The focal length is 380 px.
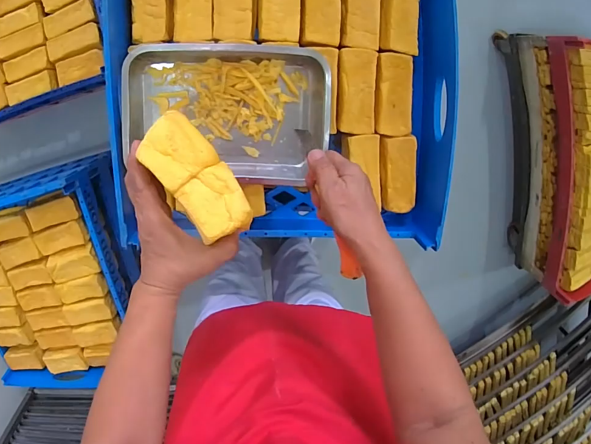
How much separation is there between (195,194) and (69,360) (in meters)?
0.823

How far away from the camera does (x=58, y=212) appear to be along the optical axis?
678 mm

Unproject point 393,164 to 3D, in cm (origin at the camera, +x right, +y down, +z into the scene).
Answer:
(17.4, -9.7, 63.2)

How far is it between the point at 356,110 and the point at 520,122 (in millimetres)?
768

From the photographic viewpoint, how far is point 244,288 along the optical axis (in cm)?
82.5

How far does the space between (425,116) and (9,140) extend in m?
1.078

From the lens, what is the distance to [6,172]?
35.03 inches

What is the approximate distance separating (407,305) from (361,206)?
10.8 cm

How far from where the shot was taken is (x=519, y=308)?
52.69 inches

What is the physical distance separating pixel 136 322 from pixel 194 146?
18.4cm

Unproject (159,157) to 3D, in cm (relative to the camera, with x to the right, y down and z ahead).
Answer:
(-11.9, -5.8, 31.2)

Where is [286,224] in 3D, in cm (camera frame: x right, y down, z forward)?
(-1.6, 0.5, 67.3)

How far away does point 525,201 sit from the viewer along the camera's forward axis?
1.069 metres

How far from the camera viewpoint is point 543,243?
3.384ft

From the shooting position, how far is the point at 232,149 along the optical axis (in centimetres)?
57.6

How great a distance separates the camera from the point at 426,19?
0.574 metres

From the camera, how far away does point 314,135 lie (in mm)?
568
